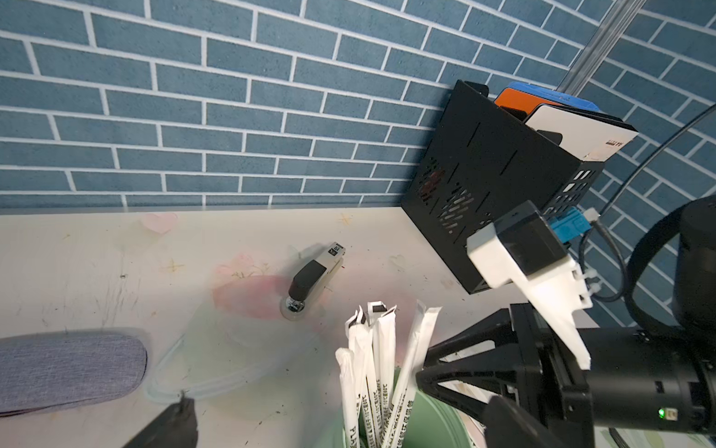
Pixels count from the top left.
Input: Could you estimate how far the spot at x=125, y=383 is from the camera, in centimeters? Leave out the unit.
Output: 30.3
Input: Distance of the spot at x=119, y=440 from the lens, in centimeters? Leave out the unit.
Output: 27.5
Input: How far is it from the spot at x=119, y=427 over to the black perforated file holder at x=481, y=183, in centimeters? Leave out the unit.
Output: 57.1
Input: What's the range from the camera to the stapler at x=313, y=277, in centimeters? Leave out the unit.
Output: 42.2
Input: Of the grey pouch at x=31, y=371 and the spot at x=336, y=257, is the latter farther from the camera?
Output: yes
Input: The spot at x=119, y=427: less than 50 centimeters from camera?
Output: yes
